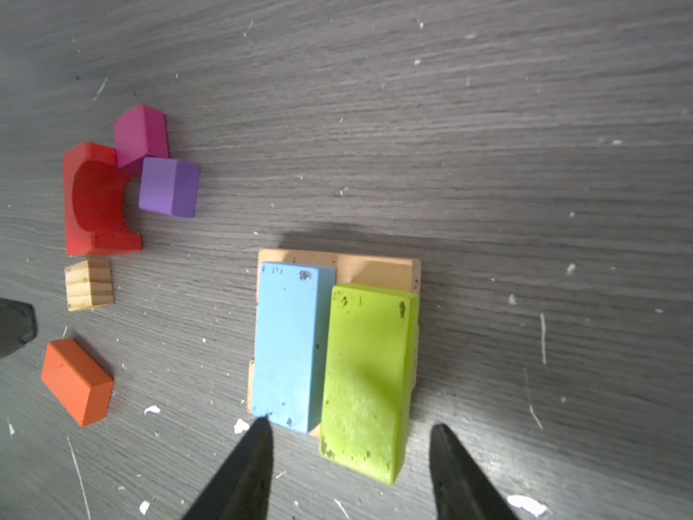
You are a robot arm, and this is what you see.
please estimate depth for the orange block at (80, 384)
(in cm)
21.8 centimeters

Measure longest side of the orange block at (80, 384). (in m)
0.065 meters

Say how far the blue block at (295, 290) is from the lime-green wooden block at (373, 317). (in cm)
3.4 centimeters

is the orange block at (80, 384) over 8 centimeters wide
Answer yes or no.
No

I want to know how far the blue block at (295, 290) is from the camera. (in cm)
13.0 centimeters

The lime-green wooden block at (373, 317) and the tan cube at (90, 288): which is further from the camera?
The tan cube

